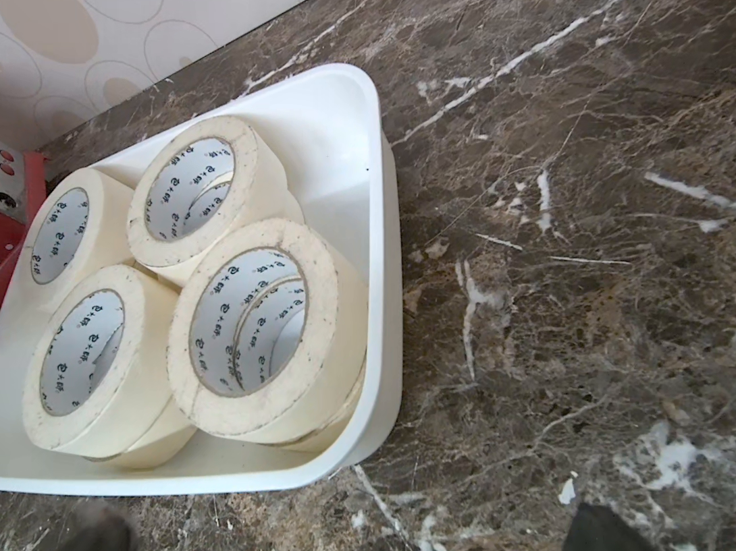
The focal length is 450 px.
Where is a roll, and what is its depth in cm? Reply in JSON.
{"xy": [173, 221], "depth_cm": 33.9}
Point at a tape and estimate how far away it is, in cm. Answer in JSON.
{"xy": [96, 392], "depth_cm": 27.4}
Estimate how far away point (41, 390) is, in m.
0.303
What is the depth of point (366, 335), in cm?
23.1
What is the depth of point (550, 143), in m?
0.291
